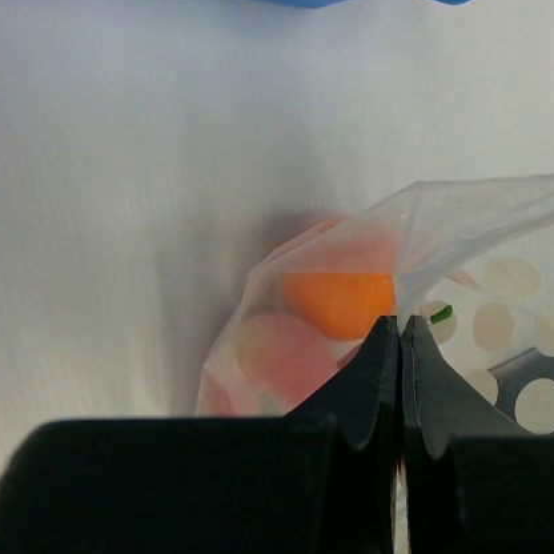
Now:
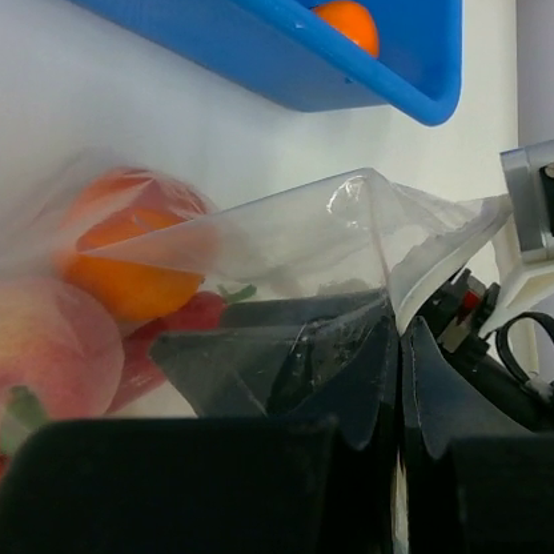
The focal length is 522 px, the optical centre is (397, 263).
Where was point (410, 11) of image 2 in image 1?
out of view
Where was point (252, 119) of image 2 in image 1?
[255, 32]
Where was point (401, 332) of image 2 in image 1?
on the gripper
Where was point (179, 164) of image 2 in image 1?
[181, 109]
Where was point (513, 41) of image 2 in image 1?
out of view
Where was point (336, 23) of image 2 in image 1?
out of view
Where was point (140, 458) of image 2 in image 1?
on the gripper
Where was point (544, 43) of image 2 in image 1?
out of view
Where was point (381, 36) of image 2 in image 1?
out of view
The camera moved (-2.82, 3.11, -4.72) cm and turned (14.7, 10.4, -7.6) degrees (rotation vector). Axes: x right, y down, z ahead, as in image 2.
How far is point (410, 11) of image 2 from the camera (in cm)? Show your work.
In image 1: out of view, so can't triangulate
Depth by eye ~ 38.7 cm
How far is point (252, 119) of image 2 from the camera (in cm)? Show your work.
In image 1: (255, 32)
Lens distortion: small
With the camera's turn undone = (255, 32) rotated by (-14.7, -10.4, 7.6) degrees = (187, 148)
Parallax in x = 187 - 252 = -65 px
Pixels from centre = 187 - 397 = -210 px
Depth = (focal length * move right - pixels from centre * move ahead) / parallax = (522 * (-2.82) - (-210) * (-4.72)) / (-65) = (-1472.04 - 991.2) / (-65) = -2463.24 / (-65) = 37.9 cm
